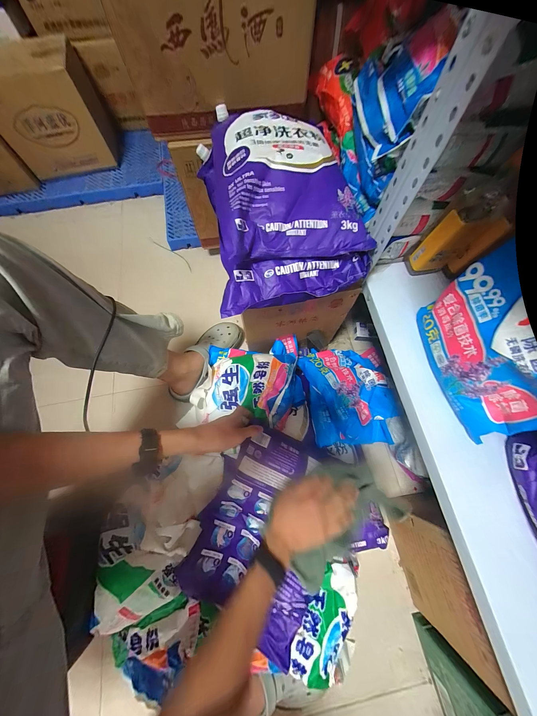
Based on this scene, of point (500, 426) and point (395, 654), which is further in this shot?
point (395, 654)

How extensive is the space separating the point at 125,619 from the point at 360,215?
88.3cm

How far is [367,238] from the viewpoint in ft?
1.466

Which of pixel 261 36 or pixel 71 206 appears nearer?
pixel 261 36

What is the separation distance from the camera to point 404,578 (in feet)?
1.883

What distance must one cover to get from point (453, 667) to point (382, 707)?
212 millimetres

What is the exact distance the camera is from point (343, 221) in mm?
432

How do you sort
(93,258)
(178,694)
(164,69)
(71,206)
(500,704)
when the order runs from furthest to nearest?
1. (93,258)
2. (71,206)
3. (164,69)
4. (500,704)
5. (178,694)

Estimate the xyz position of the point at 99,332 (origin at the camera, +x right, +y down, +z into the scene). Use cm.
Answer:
(-27.7, -4.2, 38.6)

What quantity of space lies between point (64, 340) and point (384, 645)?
922 mm

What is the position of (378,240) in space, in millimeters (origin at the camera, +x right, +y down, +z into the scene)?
(206, -219, 439)

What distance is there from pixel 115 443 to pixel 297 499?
31.8cm

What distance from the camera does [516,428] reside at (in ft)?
1.128

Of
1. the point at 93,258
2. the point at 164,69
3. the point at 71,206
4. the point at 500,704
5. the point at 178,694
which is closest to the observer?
the point at 178,694

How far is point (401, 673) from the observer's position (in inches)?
20.76

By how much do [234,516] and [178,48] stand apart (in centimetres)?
94.7

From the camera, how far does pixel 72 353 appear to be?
1.226 feet

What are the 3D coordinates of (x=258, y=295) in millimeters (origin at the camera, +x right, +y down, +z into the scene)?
(-20, -124, 462)

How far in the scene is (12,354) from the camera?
0.291 meters

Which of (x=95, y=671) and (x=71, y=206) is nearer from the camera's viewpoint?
(x=95, y=671)

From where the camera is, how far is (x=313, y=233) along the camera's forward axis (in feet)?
1.435

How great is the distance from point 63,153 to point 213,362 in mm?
1021

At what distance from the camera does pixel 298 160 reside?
0.426 meters
